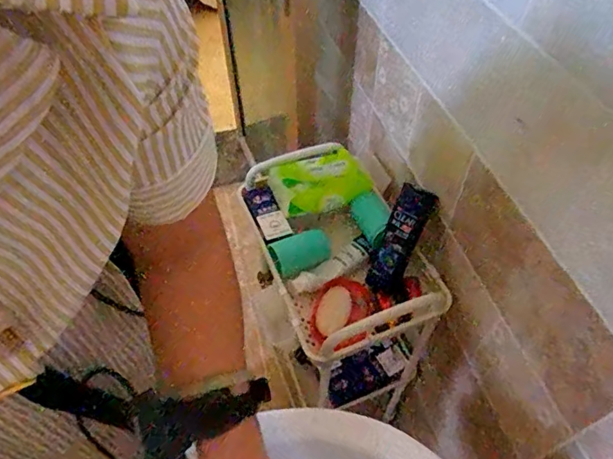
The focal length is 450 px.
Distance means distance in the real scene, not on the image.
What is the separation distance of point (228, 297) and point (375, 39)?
1.845 feet

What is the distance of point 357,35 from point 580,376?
668 mm

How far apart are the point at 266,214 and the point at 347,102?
347mm

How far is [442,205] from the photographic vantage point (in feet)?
2.251

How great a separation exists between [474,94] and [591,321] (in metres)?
0.280

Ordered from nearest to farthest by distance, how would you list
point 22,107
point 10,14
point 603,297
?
point 10,14, point 22,107, point 603,297

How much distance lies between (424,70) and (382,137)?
0.795 ft

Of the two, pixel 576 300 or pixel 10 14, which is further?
pixel 576 300

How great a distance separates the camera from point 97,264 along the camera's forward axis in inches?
11.03

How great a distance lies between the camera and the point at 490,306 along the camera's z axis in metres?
0.618

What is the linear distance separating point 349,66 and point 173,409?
29.12 inches

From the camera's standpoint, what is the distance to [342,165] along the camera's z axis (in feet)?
2.618

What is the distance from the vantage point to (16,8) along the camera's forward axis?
0.165 m

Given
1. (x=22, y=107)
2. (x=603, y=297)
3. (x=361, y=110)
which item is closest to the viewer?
(x=22, y=107)

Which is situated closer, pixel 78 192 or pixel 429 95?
pixel 78 192

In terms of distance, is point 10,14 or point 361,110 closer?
point 10,14

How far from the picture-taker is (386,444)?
482 mm

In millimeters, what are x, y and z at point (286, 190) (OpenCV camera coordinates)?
(-35, -70, 804)

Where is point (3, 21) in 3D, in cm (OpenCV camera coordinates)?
(-11.0, -7.5, 16.5)

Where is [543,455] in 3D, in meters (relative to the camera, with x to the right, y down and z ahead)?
(0.283, 0.270, 0.543)

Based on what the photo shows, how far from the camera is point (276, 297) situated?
0.723 meters

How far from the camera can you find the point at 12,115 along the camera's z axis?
186 millimetres

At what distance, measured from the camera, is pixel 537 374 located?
1.798ft
